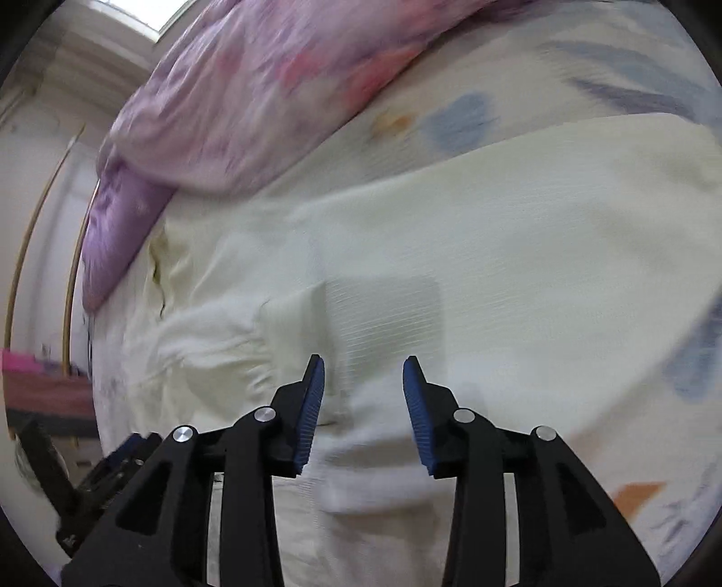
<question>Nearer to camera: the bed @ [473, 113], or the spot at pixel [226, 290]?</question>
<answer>The bed @ [473, 113], it seems.</answer>
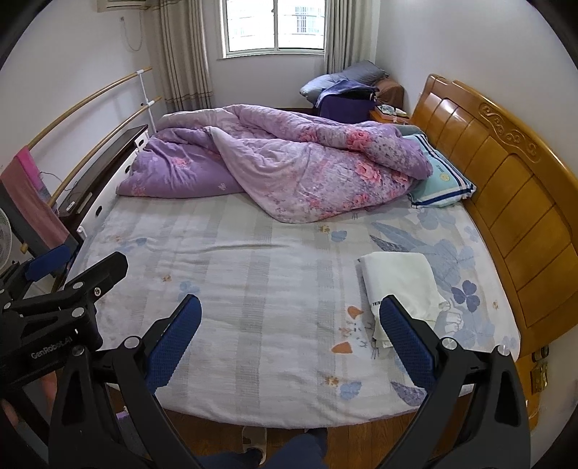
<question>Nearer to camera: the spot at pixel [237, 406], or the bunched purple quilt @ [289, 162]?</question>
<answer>The spot at pixel [237, 406], it seems.</answer>
